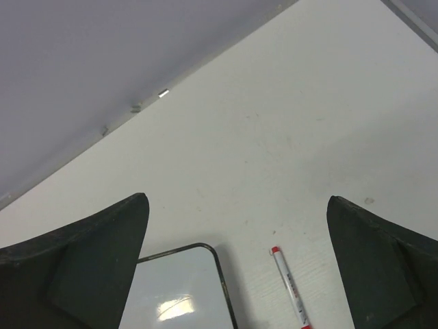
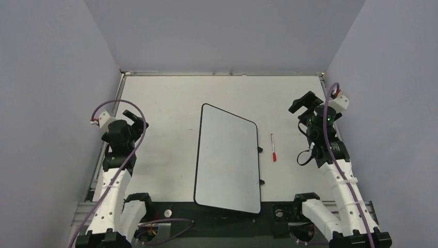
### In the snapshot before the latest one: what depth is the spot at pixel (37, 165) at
75.8 cm.

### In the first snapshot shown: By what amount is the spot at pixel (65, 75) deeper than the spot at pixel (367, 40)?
13.7 cm.

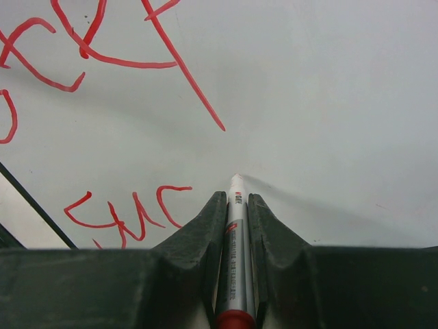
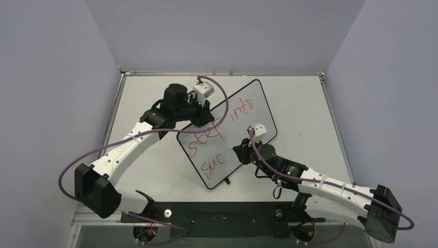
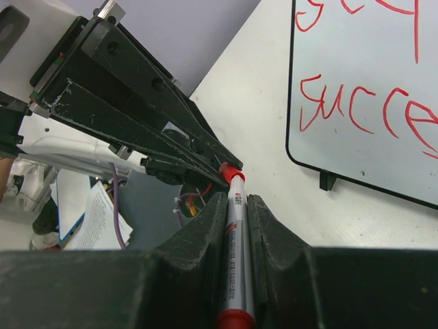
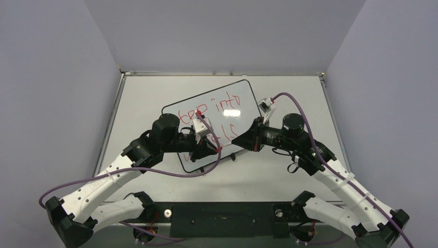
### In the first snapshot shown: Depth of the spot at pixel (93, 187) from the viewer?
63.7 cm.

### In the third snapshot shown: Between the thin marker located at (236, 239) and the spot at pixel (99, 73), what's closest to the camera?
The thin marker located at (236, 239).

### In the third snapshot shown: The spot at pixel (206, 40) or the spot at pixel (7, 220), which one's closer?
The spot at pixel (206, 40).

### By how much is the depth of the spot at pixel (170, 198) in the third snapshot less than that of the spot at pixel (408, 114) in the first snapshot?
15.5 cm.

